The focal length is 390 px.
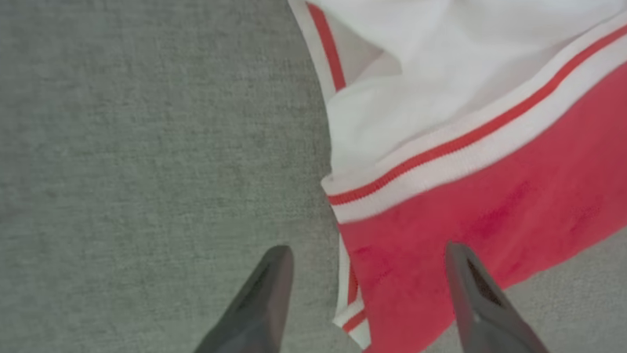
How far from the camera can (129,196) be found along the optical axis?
0.120 m

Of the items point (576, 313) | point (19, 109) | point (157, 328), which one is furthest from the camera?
point (576, 313)

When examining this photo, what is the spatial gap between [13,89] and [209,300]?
0.263 feet

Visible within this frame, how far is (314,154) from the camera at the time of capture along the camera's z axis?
124 millimetres

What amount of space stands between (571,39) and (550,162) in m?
0.043

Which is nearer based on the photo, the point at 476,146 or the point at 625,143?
the point at 476,146

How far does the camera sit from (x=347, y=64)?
0.114m

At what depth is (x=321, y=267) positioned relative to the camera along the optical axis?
0.446ft

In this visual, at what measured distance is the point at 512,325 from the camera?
6.7 centimetres

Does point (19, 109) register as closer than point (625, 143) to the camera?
Yes

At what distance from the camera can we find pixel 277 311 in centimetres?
8.5

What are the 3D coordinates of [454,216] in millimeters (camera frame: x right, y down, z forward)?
(49, 14, 129)

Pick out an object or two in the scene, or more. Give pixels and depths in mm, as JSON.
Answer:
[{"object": "garment", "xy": [581, 155], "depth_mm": 133}]

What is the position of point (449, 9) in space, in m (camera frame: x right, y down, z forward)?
(0.038, -0.048, 0.106)

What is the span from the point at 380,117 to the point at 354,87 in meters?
0.011

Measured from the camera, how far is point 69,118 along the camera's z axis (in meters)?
0.113

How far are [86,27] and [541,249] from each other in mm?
166

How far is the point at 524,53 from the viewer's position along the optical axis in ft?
0.370
